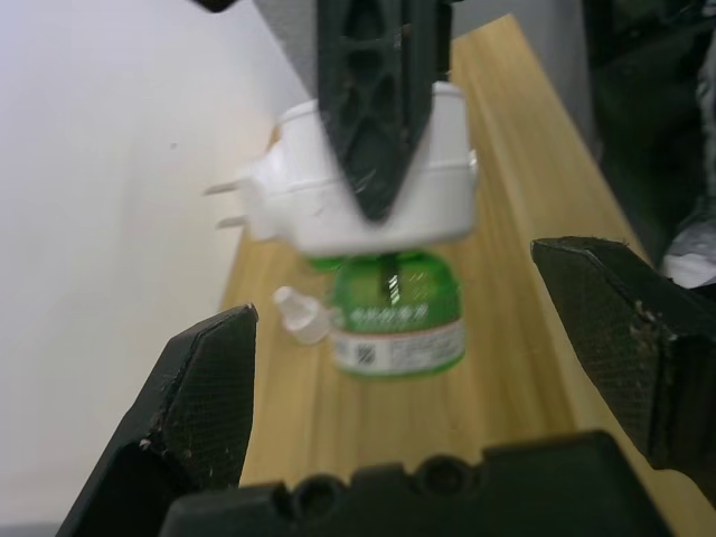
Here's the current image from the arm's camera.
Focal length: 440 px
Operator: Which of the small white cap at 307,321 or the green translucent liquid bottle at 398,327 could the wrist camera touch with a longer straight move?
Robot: the small white cap
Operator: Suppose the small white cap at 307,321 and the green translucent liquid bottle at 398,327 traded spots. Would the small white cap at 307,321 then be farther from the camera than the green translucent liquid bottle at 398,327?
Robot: no
